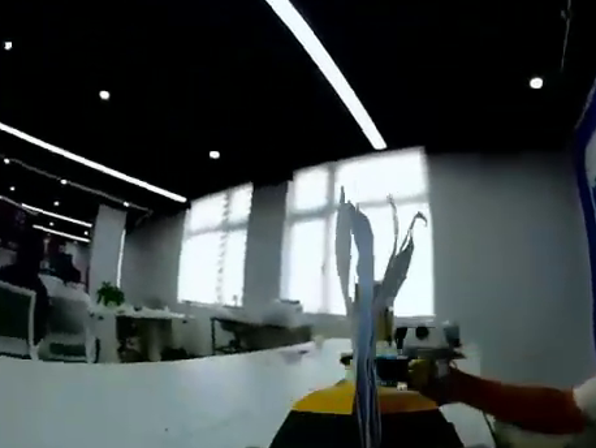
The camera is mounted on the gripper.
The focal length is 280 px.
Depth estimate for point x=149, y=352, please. I'd say 319.2 centimetres.
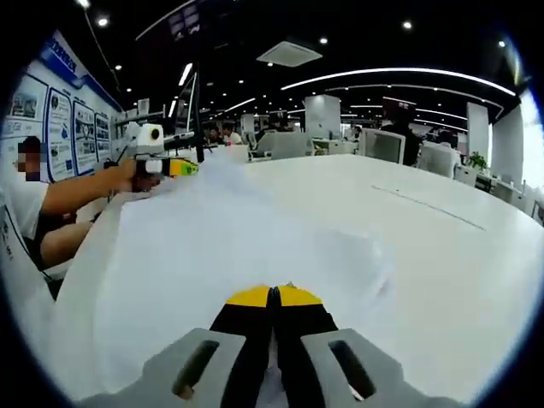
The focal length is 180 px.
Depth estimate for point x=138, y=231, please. I'd say 20.1 centimetres.
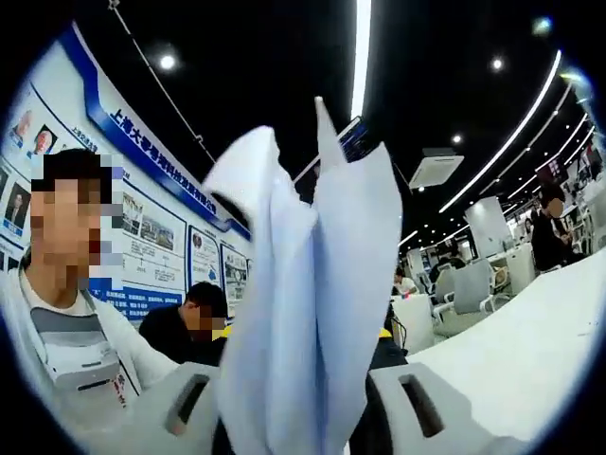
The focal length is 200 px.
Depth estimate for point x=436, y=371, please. I'd say 28.7 centimetres.
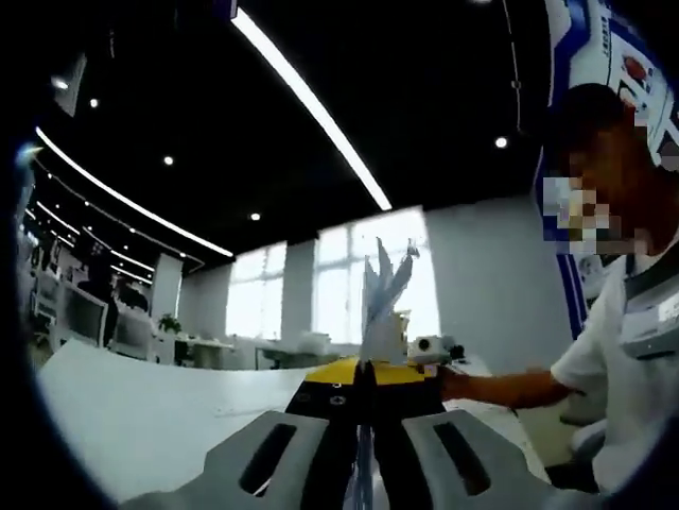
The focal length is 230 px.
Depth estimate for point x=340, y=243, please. I'd say 340.0 centimetres.
